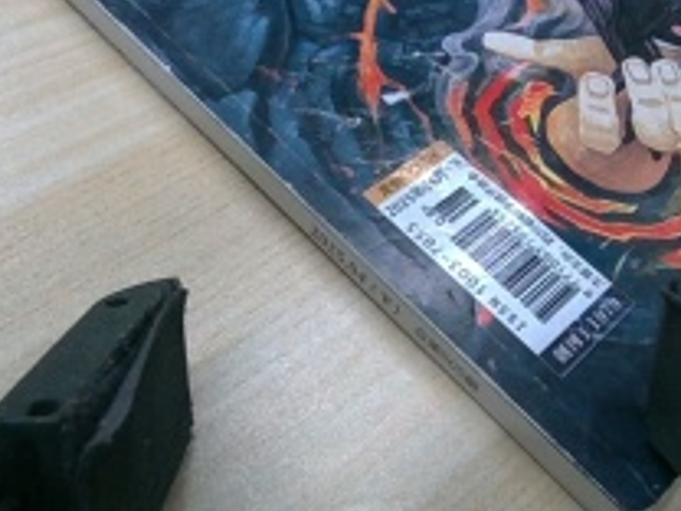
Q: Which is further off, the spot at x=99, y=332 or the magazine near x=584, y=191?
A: magazine near x=584, y=191
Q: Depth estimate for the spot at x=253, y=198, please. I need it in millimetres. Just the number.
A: 129
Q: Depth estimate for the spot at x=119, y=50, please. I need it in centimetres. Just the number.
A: 14.5
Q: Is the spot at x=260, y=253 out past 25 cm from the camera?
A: No.
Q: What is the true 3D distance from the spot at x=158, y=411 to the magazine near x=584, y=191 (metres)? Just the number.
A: 0.083
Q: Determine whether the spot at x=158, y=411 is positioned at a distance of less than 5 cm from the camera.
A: No.
